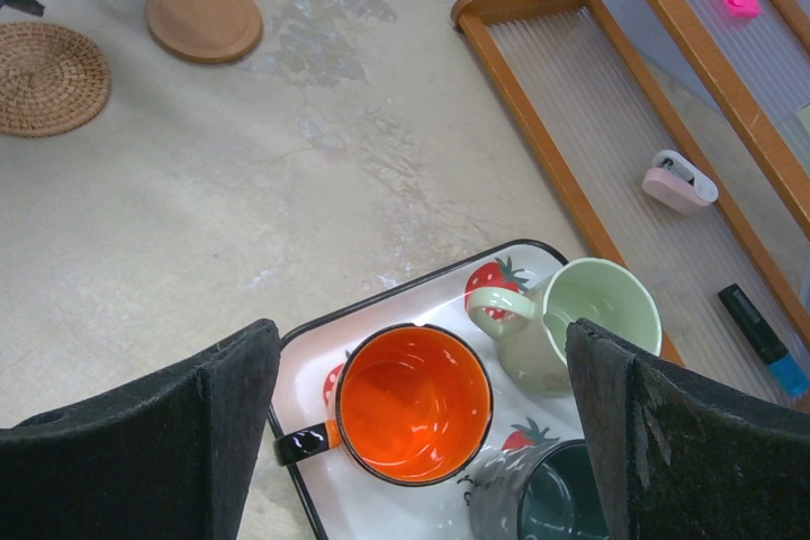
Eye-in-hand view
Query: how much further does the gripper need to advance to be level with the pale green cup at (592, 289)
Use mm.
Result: 127 mm
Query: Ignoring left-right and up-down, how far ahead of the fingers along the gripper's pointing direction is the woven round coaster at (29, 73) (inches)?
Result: 10.0 in
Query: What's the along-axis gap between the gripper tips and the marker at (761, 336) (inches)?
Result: 5.6 in
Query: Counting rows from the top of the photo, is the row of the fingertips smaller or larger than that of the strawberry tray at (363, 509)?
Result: smaller
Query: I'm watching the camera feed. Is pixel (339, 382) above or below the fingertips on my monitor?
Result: below
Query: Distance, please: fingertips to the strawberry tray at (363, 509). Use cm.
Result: 22.0 cm
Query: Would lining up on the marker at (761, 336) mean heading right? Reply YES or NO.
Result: YES
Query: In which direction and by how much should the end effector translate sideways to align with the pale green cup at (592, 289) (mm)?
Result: 118 mm right
